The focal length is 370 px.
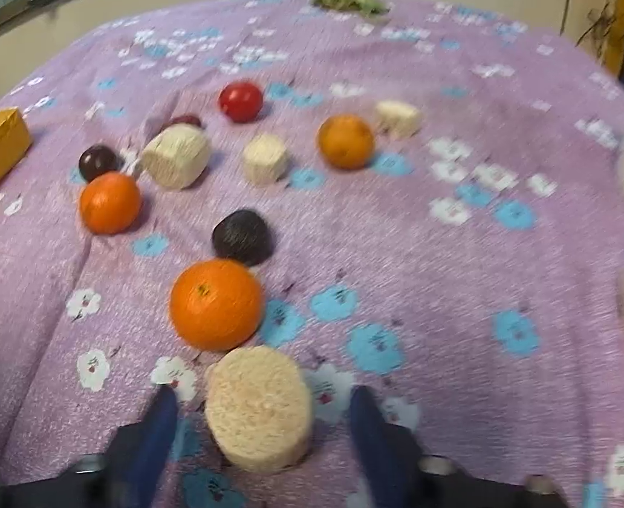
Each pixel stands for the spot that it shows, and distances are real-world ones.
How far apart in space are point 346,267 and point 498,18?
593 millimetres

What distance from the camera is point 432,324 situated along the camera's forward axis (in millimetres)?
144

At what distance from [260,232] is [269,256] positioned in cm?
1.3

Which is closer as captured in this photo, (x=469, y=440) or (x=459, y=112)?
(x=469, y=440)

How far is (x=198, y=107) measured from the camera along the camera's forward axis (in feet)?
0.83

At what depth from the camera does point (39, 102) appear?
341 millimetres

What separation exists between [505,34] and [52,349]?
0.61 m

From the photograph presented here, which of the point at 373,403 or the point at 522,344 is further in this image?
the point at 522,344

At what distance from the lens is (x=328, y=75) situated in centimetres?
28.5

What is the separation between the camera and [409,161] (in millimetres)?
210

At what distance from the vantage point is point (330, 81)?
278 mm

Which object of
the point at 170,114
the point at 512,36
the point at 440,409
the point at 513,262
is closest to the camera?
the point at 440,409

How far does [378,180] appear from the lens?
0.20 m

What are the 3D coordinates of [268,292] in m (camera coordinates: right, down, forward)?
(-0.018, 0.016, 0.154)

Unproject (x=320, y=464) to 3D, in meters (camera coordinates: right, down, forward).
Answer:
(0.005, 0.070, 0.111)

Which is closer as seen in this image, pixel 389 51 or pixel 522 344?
pixel 522 344

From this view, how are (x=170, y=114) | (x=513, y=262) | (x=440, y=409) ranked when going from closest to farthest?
(x=440, y=409) → (x=513, y=262) → (x=170, y=114)

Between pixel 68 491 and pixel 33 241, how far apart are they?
0.19m

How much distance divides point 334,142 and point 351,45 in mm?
216

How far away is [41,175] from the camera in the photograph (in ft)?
0.76

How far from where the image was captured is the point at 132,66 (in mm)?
356

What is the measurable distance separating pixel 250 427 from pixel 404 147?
0.18 m

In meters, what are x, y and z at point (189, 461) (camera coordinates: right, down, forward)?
(-0.041, 0.072, 0.109)
